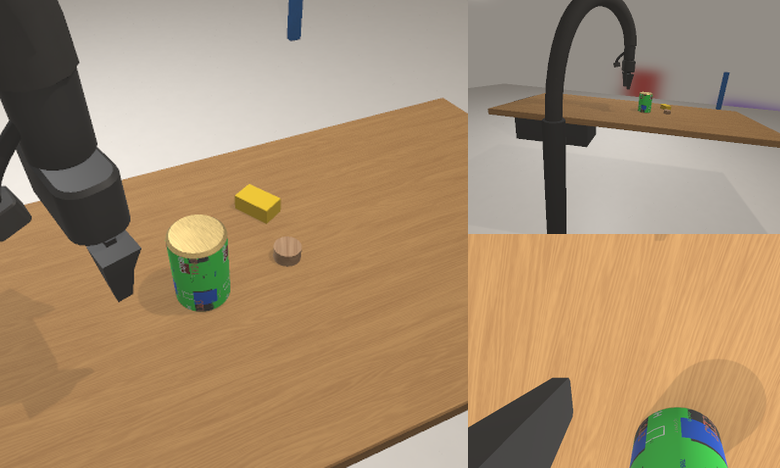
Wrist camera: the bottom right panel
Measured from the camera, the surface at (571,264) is 233 mm away.
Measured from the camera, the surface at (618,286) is 234 mm away.
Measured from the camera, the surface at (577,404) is 276 mm away.
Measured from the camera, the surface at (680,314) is 236 mm away.
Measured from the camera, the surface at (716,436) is 245 mm away.
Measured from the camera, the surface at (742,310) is 228 mm away.
